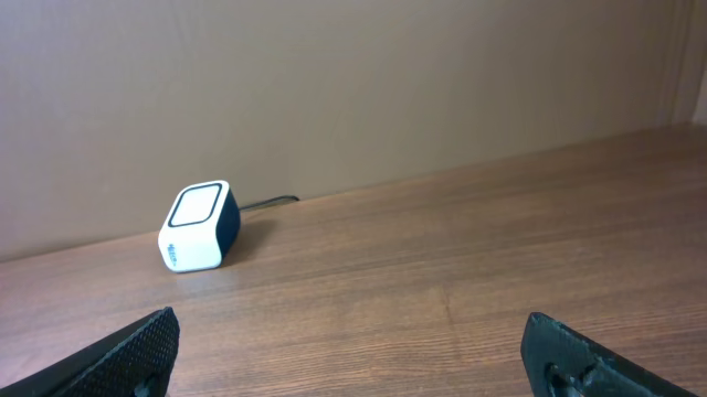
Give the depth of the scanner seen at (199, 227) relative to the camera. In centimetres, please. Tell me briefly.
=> The camera sees the scanner seen at (199, 227) at a depth of 48.8 centimetres.
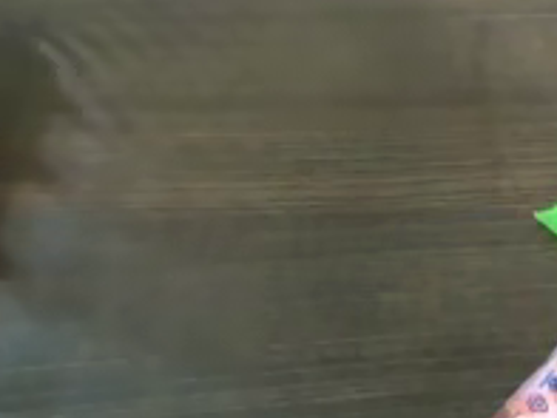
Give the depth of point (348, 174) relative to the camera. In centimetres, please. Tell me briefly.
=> The camera sees point (348, 174) at a depth of 30.3 centimetres.
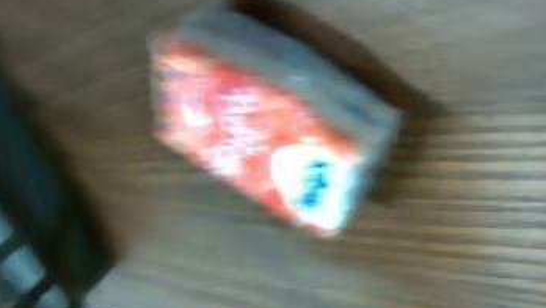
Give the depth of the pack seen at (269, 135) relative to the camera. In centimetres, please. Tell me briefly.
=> The camera sees the pack seen at (269, 135) at a depth of 15.5 centimetres.
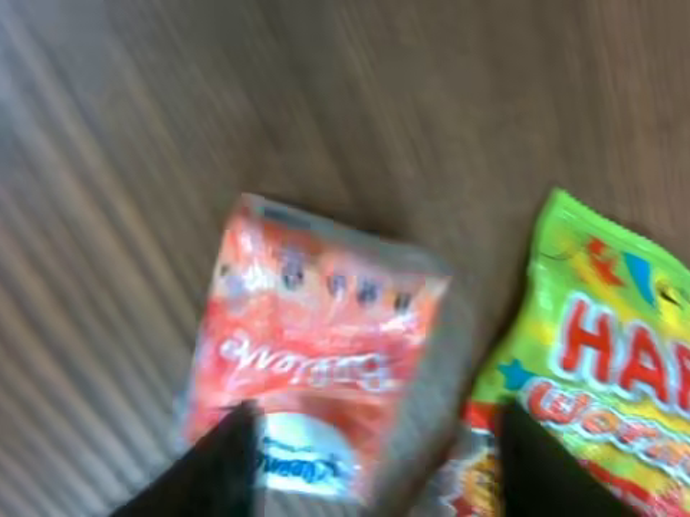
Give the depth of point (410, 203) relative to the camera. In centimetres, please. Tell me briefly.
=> The camera sees point (410, 203) at a depth of 14.2 centimetres.
